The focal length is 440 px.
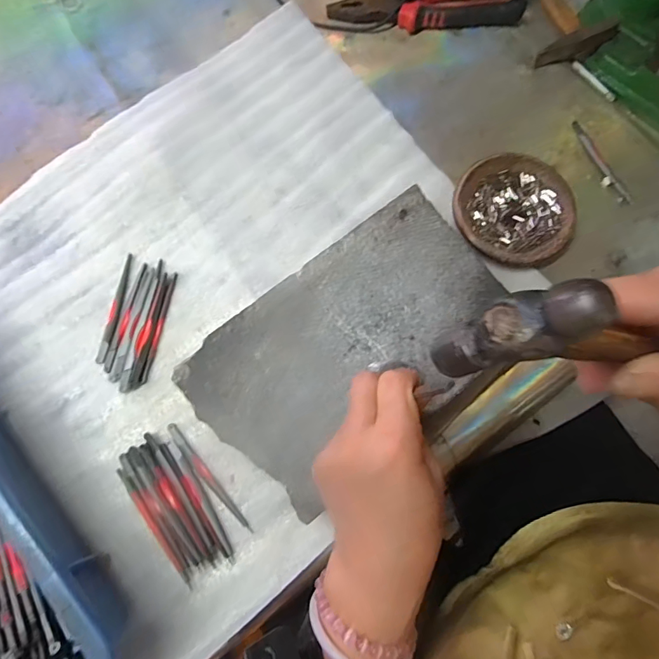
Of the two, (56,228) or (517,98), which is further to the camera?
(517,98)

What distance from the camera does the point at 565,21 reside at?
47.7cm

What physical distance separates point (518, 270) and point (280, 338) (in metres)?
0.235

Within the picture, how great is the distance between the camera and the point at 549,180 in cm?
42.6

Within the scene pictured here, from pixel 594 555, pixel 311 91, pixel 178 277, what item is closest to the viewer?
pixel 594 555

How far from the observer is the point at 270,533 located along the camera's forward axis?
1.151 feet

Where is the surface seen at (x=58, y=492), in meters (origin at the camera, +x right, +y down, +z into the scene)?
(-0.217, 0.130, 0.352)

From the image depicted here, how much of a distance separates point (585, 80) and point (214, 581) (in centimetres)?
60.9

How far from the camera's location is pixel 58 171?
0.427 meters

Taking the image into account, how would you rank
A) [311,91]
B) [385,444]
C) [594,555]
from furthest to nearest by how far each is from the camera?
[311,91] → [594,555] → [385,444]

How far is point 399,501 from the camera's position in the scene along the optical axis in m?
0.225

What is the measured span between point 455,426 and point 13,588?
1.084 ft

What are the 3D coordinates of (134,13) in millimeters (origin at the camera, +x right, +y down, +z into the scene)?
(-218, -354, 493)

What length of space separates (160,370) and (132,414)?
4.3cm

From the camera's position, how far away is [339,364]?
32.9 centimetres

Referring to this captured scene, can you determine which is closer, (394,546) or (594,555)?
(394,546)

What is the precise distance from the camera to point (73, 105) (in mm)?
463

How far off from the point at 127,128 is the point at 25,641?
1.390 feet

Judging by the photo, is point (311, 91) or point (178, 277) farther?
point (311, 91)

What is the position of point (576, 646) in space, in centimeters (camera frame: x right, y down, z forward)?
(16.2, 20.8, 28.9)

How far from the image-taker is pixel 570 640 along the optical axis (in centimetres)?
29.6

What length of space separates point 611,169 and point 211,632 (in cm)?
54.3

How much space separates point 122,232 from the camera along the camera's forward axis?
1.363ft
